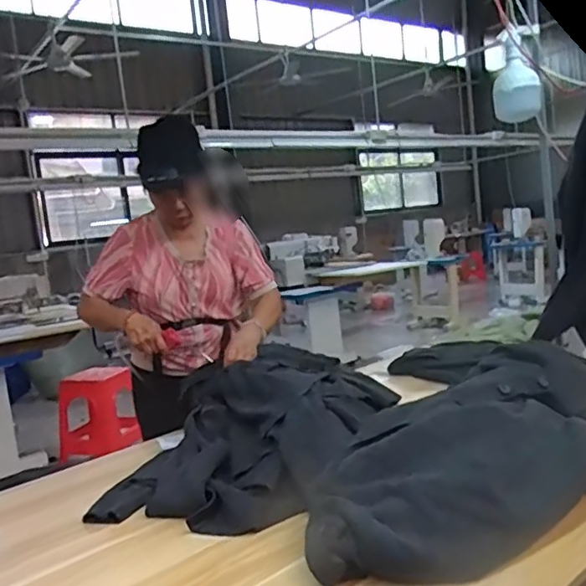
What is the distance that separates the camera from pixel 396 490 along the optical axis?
2.830 ft

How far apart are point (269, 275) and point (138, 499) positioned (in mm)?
760

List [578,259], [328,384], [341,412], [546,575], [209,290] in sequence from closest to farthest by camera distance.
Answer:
[546,575], [341,412], [328,384], [578,259], [209,290]

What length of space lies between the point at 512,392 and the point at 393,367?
668mm

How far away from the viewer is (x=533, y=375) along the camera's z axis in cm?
116.8

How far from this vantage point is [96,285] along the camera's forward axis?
154.5 centimetres

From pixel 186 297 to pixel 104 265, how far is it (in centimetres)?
22.8

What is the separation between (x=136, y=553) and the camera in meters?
0.912

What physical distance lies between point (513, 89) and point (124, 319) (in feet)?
3.768

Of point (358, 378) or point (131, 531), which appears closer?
point (131, 531)

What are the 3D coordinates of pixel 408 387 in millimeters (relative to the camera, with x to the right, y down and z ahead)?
(326, 265, 1657)

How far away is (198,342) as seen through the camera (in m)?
1.568

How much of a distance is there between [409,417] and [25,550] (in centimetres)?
67.2

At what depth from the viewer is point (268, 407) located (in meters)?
1.116

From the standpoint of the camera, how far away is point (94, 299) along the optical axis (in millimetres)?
1548

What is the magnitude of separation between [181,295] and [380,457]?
2.706 ft

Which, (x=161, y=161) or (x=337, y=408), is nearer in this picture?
(x=337, y=408)

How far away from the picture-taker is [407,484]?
872mm

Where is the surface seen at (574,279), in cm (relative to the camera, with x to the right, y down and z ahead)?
(69.1, -3.4, 144.5)

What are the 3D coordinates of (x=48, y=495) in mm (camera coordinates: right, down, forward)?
(-474, 392, 1142)

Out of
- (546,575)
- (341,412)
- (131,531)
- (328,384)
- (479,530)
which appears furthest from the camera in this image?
(328,384)

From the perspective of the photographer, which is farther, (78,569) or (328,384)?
(328,384)

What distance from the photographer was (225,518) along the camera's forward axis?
3.128 ft
